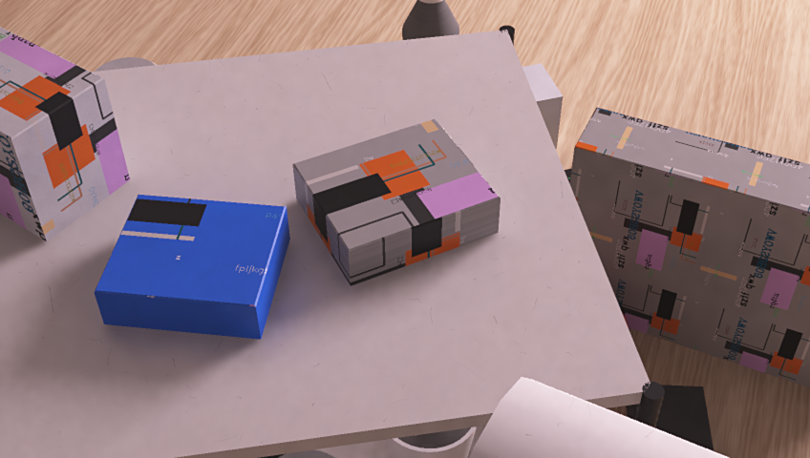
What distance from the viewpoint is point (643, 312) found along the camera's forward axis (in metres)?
0.94

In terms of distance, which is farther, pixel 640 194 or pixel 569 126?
pixel 569 126

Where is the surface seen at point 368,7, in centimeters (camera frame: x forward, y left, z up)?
(133.2, 4.6, 27.6)

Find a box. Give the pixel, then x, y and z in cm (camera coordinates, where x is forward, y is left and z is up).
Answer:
[195,266], at (54.1, 10.6, -1.9)

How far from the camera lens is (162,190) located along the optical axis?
62.1cm

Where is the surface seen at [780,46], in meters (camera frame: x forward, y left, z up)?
(1.265, -0.444, 0.216)

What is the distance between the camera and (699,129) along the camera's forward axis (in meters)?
1.16

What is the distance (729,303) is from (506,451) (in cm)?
63.6

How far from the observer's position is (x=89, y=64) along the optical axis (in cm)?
125.2

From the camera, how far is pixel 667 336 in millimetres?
943

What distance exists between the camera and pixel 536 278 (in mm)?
569

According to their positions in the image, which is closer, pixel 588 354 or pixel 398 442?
pixel 588 354

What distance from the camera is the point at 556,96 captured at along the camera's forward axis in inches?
42.76

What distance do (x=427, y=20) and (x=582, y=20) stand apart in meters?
0.32

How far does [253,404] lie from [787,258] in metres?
0.49

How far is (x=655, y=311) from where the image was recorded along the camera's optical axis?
0.93 metres

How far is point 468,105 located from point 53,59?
0.816 feet

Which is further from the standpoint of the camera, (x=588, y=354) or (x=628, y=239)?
(x=628, y=239)
